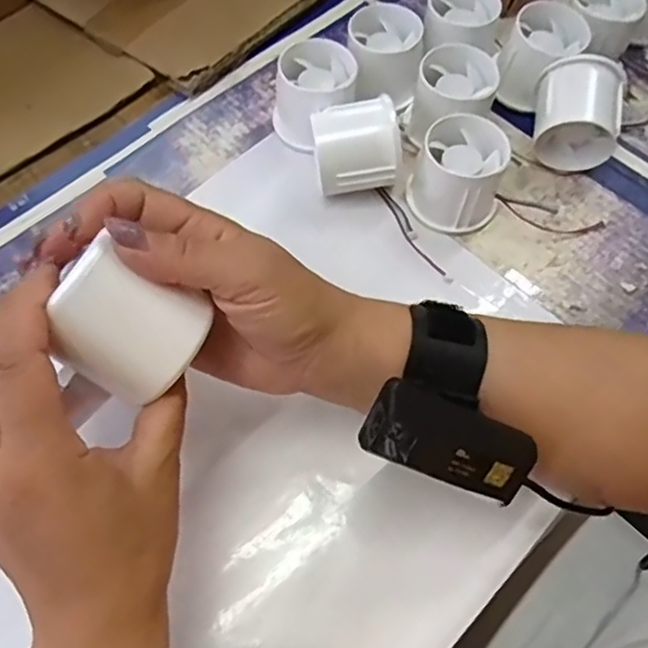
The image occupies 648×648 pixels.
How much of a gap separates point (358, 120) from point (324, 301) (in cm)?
15.0

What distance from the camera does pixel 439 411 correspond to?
0.857ft

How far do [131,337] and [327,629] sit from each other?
0.559 ft

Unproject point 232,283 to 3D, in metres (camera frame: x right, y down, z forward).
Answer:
(-0.037, -0.016, 0.250)

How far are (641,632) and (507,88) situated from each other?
1.223 ft

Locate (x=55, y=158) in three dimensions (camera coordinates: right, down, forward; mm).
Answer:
(-186, -115, 433)

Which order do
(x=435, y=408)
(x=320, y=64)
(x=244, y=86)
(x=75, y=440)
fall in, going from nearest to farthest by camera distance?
(x=75, y=440), (x=435, y=408), (x=320, y=64), (x=244, y=86)

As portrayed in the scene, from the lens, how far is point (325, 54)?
41.7 cm

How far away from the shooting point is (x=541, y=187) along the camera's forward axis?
1.391ft

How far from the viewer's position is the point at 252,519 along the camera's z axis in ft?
1.08

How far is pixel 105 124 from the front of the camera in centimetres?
44.4

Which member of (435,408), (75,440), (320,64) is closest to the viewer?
(75,440)

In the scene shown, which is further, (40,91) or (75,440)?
(40,91)

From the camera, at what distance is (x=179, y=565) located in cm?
31.1

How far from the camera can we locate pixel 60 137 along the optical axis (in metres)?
0.44

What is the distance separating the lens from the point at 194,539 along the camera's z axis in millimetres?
320

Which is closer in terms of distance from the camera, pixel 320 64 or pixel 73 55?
pixel 320 64

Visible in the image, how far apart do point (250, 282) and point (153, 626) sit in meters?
0.13

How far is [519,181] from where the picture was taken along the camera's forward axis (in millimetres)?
424

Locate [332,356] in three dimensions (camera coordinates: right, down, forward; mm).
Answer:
(4, 15, 282)

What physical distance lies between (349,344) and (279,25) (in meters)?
0.32

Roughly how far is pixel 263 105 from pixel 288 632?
34.2 centimetres
